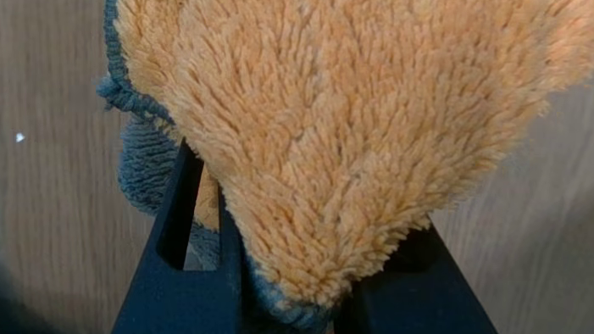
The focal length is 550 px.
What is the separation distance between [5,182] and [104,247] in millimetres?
112

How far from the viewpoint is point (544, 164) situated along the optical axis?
477 mm

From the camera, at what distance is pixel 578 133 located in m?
0.465

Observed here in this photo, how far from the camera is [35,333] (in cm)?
57.0

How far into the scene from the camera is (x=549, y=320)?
557 mm

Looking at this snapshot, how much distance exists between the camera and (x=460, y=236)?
51.1cm

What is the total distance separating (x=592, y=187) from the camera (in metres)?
0.488

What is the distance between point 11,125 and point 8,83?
39 mm

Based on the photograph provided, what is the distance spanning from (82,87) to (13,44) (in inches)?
2.63

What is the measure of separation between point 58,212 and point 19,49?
16.0cm

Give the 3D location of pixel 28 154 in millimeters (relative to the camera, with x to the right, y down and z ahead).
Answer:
(-244, -11, 467)

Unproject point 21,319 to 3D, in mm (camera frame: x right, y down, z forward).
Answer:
(-294, 163, 560)

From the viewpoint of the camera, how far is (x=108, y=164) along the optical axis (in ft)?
1.545

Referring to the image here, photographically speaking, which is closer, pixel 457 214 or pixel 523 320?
pixel 457 214

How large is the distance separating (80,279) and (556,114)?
0.458 meters

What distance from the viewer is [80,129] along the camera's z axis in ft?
1.495

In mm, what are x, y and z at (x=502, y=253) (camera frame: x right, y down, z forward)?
(183, 77, 521)

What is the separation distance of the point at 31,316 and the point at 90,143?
0.226 metres

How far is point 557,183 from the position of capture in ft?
1.598
